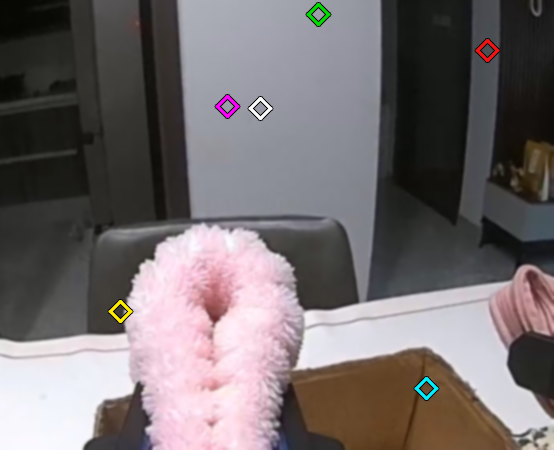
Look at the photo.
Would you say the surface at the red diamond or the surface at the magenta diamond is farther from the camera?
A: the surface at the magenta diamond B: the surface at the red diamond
B
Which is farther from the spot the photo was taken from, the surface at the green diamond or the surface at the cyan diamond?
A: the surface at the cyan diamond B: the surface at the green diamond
B
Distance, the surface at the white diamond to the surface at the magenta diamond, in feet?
0.3 feet.
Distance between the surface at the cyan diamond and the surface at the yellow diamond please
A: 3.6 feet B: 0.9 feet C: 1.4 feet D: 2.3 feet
C
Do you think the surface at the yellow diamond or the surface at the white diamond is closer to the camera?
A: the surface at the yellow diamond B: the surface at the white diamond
A
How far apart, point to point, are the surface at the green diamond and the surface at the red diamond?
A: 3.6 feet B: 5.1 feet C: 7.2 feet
B
